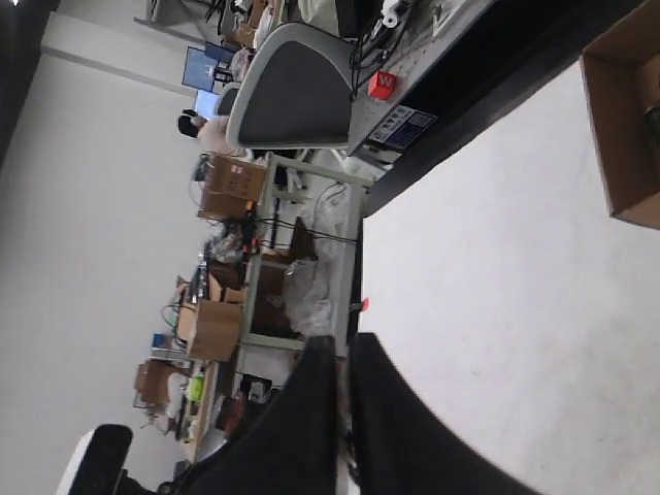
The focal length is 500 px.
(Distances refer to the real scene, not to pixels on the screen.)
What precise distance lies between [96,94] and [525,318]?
11.941ft

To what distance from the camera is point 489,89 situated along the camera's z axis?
630 mm

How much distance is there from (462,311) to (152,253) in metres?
3.21

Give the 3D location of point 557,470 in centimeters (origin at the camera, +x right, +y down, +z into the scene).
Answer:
(16.9, 18.5, 38.5)

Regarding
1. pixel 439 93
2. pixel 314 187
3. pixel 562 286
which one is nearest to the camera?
pixel 562 286

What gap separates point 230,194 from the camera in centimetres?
211.1

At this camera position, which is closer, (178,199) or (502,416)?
(502,416)

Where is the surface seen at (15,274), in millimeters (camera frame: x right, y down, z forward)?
(-1996, 308, 3209)

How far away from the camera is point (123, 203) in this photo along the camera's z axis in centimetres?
343.6

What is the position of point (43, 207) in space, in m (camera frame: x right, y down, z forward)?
(-1.869, -0.116, 3.293)

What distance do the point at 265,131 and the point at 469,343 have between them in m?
0.97

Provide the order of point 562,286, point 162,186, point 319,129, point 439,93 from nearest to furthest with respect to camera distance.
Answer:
point 562,286, point 439,93, point 319,129, point 162,186

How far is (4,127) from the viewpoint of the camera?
3202 millimetres

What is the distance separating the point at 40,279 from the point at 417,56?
3278 mm

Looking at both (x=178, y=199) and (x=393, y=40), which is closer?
(x=393, y=40)

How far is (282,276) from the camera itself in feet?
7.78

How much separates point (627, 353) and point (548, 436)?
9.4 cm

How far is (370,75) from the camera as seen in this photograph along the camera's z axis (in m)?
0.84

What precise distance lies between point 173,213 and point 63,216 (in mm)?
680

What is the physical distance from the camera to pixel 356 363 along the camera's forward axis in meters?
0.10

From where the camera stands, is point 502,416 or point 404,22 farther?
point 404,22

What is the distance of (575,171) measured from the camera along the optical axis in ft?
1.51

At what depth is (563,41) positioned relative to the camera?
53.1cm
